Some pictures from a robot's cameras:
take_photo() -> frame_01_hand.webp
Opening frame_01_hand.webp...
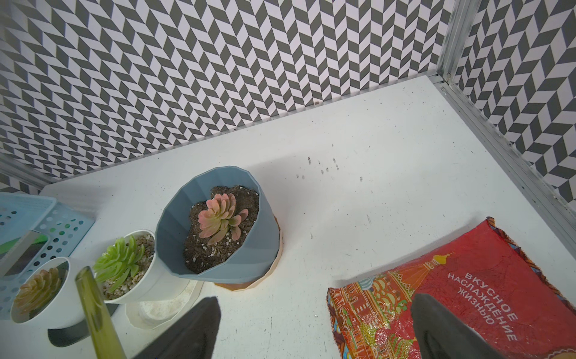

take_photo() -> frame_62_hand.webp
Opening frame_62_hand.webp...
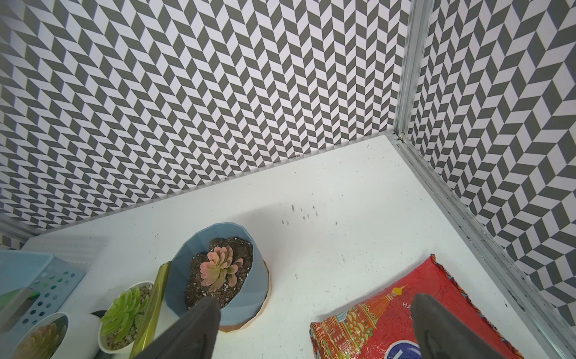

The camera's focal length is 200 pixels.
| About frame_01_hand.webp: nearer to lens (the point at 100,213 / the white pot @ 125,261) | The white pot @ 125,261. |
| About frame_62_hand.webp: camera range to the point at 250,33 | 412 mm. |
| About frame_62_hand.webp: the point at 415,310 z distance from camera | 92 mm. |
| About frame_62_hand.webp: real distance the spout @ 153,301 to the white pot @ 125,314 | 69 mm. |
